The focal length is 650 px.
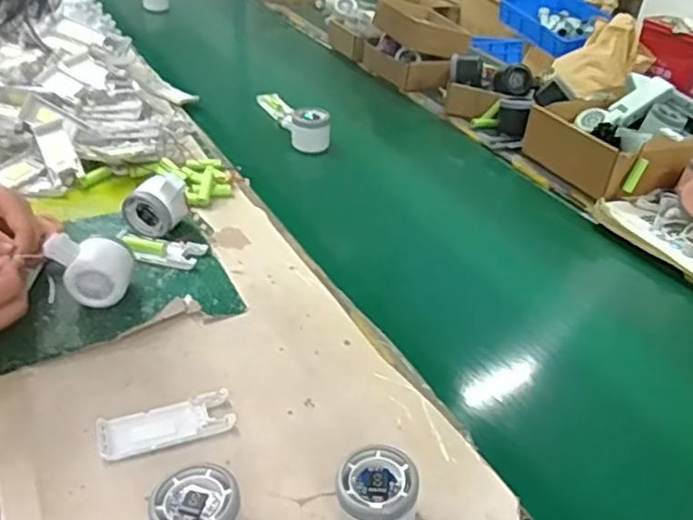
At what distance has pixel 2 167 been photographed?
84.4 centimetres

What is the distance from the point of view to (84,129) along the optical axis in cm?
87.3

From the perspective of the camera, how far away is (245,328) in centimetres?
63.6

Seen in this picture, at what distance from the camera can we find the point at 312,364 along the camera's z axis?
0.599m

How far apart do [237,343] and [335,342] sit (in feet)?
0.302

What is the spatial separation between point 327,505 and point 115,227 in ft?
1.466

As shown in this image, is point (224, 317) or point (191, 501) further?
point (224, 317)

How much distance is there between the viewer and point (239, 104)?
2.078m

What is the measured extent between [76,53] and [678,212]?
0.863 metres

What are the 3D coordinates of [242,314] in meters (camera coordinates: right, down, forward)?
(-0.102, 0.054, 0.654)

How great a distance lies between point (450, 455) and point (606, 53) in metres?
2.463

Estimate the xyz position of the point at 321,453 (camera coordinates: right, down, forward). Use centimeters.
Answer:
(-2.0, 15.6, 52.2)

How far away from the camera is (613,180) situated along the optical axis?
0.862 metres

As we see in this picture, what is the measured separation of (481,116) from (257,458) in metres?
0.748

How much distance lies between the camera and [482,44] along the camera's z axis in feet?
6.547

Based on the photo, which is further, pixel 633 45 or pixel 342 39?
pixel 633 45

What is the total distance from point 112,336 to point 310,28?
1082mm

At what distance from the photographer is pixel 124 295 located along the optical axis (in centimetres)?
66.2

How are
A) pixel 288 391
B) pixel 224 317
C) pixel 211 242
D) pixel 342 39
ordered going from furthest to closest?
pixel 342 39 → pixel 211 242 → pixel 224 317 → pixel 288 391

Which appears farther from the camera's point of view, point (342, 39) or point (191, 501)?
point (342, 39)

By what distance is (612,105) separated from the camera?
1.011 metres

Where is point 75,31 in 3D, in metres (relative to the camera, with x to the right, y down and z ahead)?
(-0.397, -0.334, 1.004)

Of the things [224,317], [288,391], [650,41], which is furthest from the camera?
[650,41]
